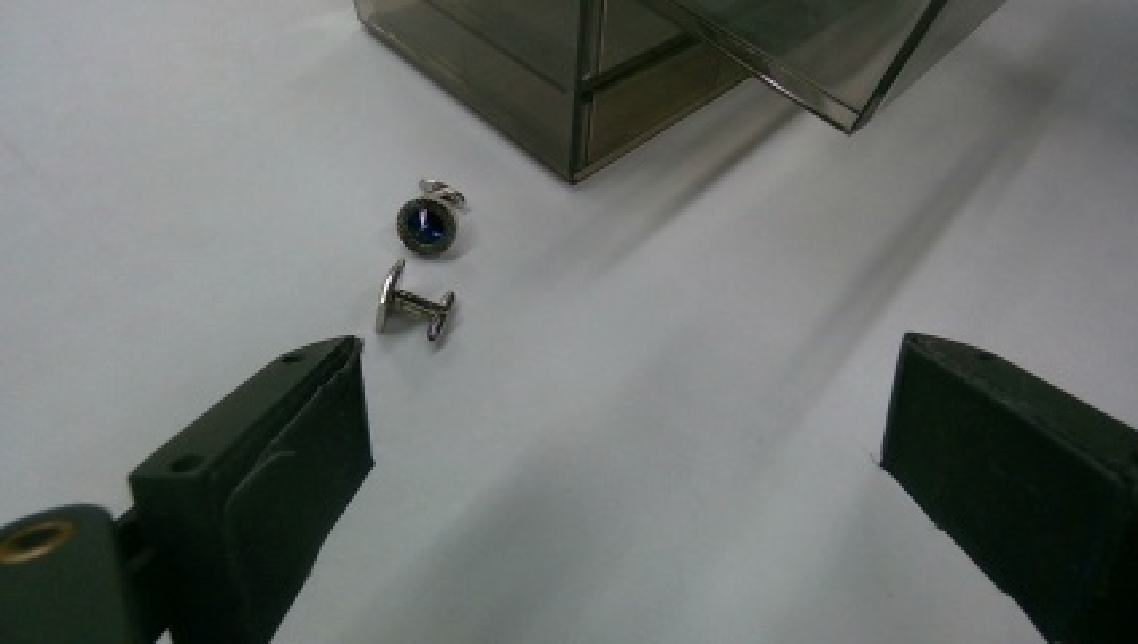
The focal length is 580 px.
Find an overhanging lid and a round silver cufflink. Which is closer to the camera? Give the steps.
Overhanging lid: pixel (838, 52), depth ≈ 11.5 cm
Round silver cufflink: pixel (425, 221), depth ≈ 17.5 cm
Compare the depths: 11.5 < 17.5
Closer to the camera: overhanging lid
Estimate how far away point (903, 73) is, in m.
0.114
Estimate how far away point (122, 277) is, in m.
0.171
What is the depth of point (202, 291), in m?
0.170
